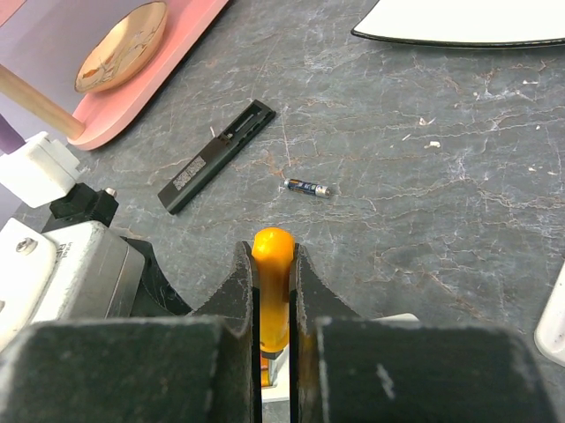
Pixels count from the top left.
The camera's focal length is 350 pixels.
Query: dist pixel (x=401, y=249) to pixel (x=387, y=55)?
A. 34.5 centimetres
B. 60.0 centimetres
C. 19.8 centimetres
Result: C
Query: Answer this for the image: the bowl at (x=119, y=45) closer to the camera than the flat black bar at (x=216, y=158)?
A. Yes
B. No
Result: B
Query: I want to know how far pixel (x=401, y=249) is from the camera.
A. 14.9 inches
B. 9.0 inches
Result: B
